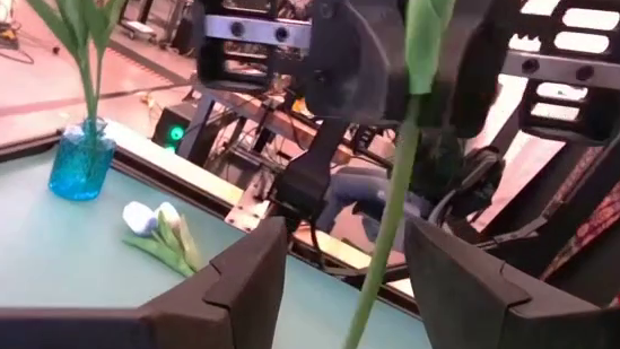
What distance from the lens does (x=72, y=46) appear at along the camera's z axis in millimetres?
410

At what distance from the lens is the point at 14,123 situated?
213.2 cm

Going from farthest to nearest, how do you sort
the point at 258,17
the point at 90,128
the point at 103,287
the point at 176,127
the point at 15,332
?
1. the point at 176,127
2. the point at 90,128
3. the point at 103,287
4. the point at 258,17
5. the point at 15,332

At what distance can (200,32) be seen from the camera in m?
0.160

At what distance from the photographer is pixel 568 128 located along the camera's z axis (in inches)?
6.11

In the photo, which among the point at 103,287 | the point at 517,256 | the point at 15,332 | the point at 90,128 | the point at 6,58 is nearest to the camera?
the point at 15,332

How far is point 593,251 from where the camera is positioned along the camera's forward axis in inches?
87.44

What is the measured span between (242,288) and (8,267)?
41.0 centimetres

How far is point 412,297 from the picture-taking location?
2.067ft

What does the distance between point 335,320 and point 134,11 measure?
6.011 meters

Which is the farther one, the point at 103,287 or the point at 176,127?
the point at 176,127

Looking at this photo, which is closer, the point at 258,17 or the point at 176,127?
the point at 258,17

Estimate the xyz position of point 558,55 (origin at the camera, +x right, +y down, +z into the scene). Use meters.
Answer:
(0.102, -0.049, 0.147)

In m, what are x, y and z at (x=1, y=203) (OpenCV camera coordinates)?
(-0.351, 0.033, 0.418)

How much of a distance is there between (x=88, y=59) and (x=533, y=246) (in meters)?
0.640

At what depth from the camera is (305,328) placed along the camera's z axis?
471mm

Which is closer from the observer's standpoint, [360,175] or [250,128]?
[360,175]

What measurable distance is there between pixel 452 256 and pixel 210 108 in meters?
1.660

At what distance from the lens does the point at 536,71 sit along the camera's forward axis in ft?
0.468

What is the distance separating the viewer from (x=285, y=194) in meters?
0.554

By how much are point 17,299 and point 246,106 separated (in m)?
1.299

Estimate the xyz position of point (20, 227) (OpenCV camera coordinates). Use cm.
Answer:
(-31.7, 5.8, 40.3)

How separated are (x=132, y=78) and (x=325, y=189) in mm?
3881
